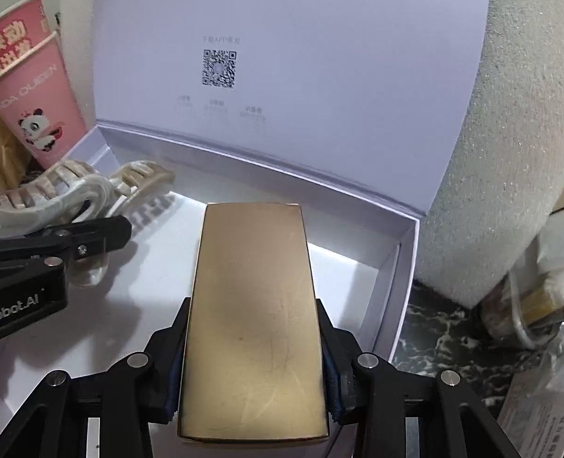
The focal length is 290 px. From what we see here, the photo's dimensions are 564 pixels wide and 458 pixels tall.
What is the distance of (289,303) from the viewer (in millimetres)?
97

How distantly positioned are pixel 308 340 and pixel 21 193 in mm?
144

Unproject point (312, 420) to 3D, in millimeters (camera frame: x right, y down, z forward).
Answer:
(10, 55, 69)

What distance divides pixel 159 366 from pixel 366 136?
4.58 inches

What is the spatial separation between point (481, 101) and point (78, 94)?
283 mm

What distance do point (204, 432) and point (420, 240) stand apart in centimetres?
13.5

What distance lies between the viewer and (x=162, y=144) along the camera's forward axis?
0.527 feet

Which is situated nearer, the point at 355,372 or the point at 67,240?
the point at 355,372

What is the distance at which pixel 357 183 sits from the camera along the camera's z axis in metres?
0.129

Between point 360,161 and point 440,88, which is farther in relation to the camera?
point 360,161

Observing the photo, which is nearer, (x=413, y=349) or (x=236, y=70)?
(x=236, y=70)

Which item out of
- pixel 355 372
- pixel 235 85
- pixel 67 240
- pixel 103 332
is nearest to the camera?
pixel 355 372

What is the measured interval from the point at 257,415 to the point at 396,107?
4.74 inches

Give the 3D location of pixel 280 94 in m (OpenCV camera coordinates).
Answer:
(0.001, -0.060, 0.118)

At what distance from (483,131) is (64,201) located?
0.618 ft

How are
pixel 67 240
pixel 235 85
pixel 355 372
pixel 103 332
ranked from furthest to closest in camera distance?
pixel 103 332 > pixel 235 85 > pixel 67 240 > pixel 355 372

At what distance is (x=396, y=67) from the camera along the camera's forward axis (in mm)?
94

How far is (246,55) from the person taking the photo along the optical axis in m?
0.113

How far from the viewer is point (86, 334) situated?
14.3 centimetres

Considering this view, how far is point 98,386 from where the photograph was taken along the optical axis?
0.200ft

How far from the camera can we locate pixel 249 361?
0.080 m

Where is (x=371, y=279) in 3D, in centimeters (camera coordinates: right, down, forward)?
(5.5, 3.0, 16.7)

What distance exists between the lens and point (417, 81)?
94 mm
